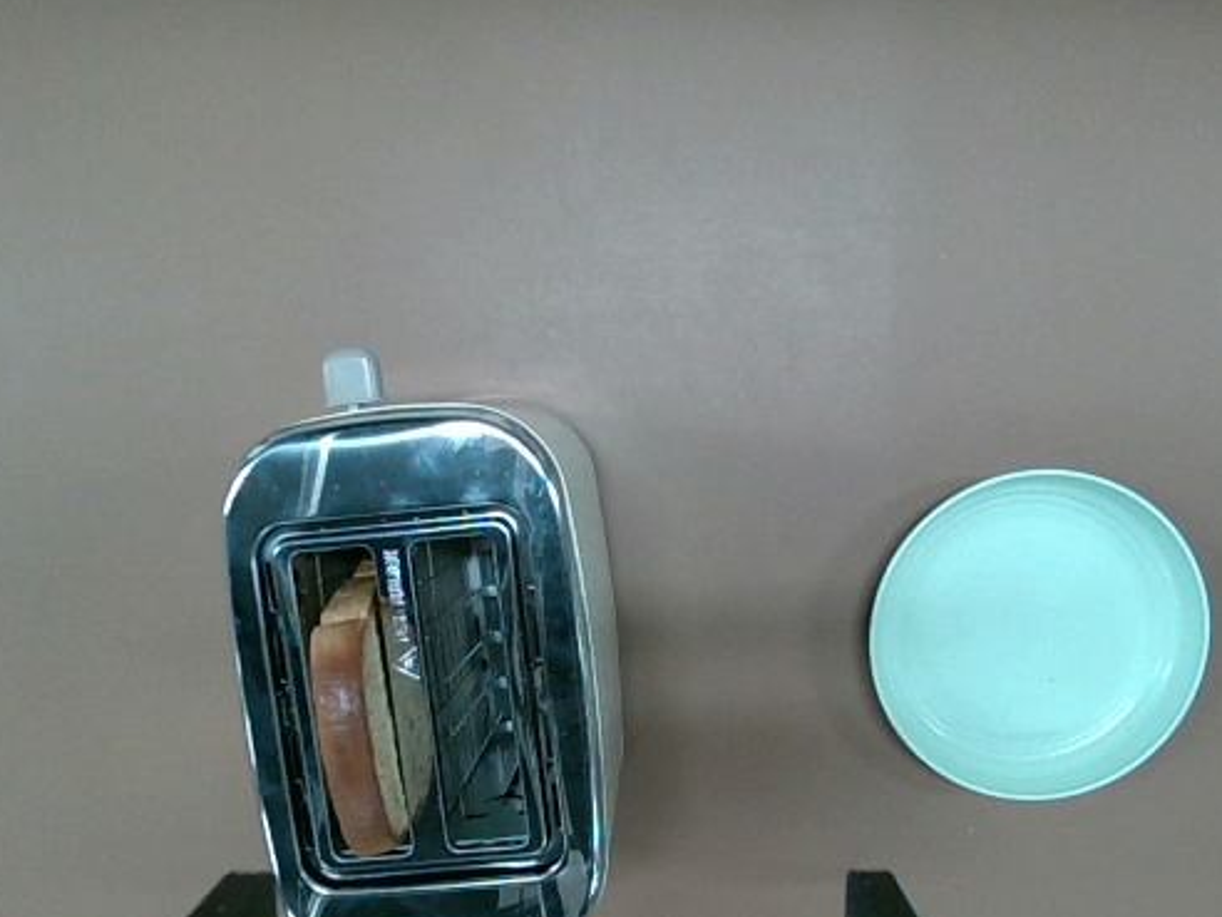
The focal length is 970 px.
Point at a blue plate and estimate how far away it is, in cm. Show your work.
Pixel: (1041, 615)
Edges: (870, 634), (1208, 634)
Size in pixels = 1208 - 870 = 338 px
Actual size ≈ 19.8 cm
Depth = focal length · actual size / size in pixels = 970 · 19.8 / 338 = 56.8 cm
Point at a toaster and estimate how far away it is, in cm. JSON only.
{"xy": [416, 547], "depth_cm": 41.0}
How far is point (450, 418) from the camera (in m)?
0.400
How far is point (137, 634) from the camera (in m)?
0.608
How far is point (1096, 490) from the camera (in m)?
0.559
